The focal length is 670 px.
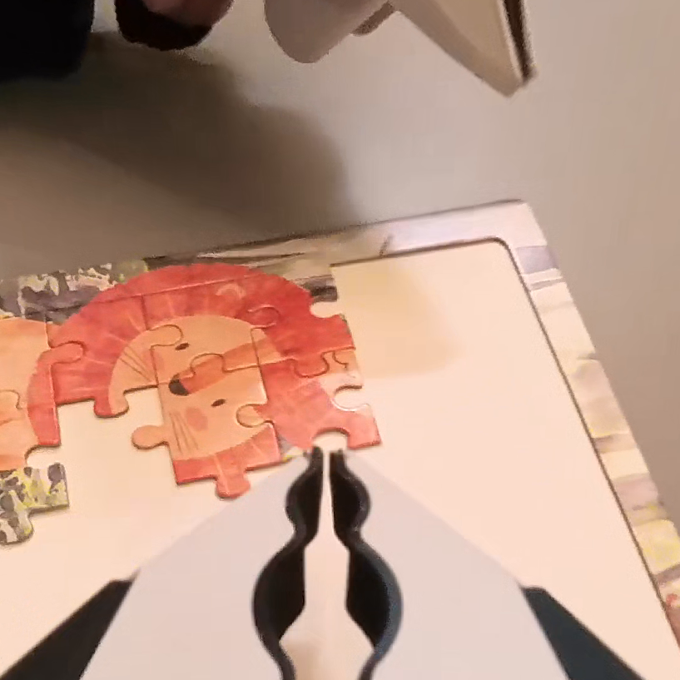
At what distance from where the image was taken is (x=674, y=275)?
0.807ft

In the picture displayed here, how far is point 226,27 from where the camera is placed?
1.017 feet

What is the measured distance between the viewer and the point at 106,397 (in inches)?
8.07

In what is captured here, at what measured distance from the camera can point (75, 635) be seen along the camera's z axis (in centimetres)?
7.8

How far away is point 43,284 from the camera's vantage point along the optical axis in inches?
9.02

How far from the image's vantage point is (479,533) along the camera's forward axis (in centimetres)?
18.5

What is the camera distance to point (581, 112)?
291mm

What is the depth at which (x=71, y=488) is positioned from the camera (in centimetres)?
18.8

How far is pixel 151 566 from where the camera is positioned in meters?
0.09
